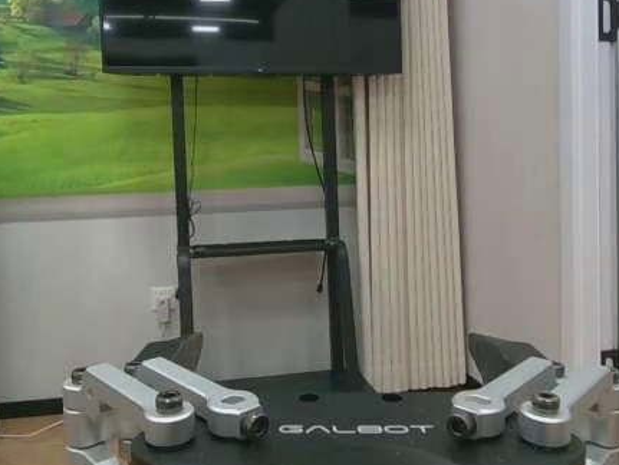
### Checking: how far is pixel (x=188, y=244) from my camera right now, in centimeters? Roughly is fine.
Around 187 cm.

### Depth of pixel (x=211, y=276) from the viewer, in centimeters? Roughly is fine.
The camera is 204 cm from pixel (x=211, y=276).

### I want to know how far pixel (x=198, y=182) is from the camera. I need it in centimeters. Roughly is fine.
Its depth is about 200 cm.

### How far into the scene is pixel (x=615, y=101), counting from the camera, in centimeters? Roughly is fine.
I'd say 140 cm.

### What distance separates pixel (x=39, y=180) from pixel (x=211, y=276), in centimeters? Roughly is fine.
It comes to 68 cm.

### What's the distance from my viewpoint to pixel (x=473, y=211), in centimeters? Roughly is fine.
About 197 cm from the camera.

